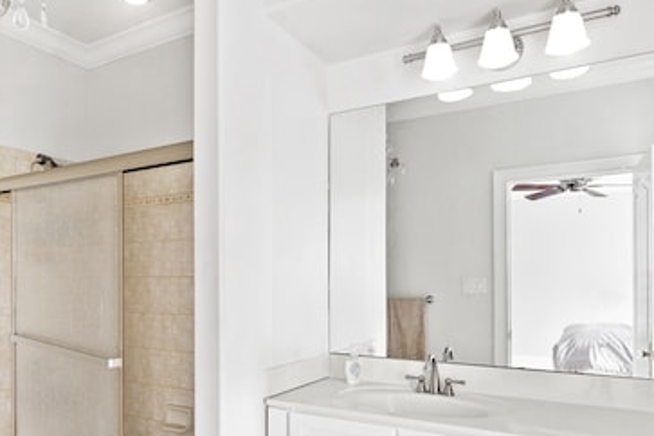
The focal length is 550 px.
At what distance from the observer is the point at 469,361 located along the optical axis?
7.03 ft

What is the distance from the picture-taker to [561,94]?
2130 mm

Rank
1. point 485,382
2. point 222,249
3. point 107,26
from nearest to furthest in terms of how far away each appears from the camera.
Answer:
point 222,249, point 485,382, point 107,26

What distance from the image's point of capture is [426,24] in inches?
86.5

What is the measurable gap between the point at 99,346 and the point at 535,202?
5.83 feet

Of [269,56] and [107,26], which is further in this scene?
[107,26]

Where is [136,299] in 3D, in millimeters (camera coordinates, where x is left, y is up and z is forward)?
(878, -376, 2389)

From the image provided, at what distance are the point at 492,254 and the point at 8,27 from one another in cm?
259

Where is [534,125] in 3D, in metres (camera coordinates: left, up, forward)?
(-0.73, 0.32, 2.17)

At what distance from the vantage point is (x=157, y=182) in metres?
2.37

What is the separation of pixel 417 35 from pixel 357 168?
0.56m

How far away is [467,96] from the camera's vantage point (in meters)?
2.26

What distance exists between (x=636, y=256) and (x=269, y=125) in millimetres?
1322

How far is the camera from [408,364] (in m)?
2.22

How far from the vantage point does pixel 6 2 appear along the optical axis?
4.54ft

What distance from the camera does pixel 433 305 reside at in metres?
2.24

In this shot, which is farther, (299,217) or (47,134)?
(47,134)

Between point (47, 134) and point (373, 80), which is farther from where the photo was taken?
point (47, 134)

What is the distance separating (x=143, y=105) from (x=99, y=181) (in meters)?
0.97

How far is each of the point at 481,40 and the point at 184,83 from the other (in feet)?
4.94

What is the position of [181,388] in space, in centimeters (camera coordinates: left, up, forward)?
(68, -80, 242)

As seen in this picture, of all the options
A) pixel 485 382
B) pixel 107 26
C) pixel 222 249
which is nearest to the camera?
pixel 222 249

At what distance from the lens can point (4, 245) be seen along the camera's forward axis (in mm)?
2472
